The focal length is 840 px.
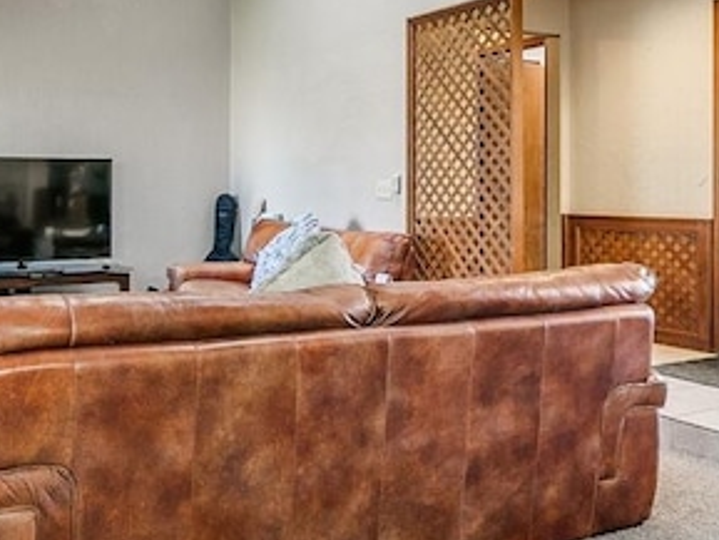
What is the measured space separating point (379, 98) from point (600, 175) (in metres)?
1.57

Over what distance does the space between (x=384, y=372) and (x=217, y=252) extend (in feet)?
17.0

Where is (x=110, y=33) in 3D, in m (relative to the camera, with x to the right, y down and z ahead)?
(-2.16, -2.06, 6.94)

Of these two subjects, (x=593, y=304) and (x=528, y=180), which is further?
(x=528, y=180)

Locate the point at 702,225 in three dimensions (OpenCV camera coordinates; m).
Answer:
(2.02, -0.29, 5.38)

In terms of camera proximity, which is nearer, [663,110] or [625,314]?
[625,314]

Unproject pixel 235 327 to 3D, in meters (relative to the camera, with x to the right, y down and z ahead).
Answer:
(-0.31, 0.14, 2.07)

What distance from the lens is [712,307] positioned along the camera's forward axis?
5385 mm

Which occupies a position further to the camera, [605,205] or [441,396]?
[605,205]

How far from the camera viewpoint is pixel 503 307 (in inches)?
100

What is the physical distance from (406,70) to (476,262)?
140 cm

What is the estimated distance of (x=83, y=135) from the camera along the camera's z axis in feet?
22.6

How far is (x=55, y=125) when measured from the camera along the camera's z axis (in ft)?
22.1

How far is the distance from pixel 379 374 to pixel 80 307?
0.81 meters

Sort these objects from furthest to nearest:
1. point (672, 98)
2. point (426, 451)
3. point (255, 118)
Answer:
point (255, 118) > point (672, 98) > point (426, 451)

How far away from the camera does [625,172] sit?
5776 millimetres

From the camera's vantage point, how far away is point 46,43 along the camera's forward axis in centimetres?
664

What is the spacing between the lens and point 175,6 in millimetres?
7254

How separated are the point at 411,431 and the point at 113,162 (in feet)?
17.5

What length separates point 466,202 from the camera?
202 inches

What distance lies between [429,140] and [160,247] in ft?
9.95

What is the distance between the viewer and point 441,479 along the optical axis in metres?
2.45

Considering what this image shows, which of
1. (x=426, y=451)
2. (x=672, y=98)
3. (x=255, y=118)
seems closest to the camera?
(x=426, y=451)
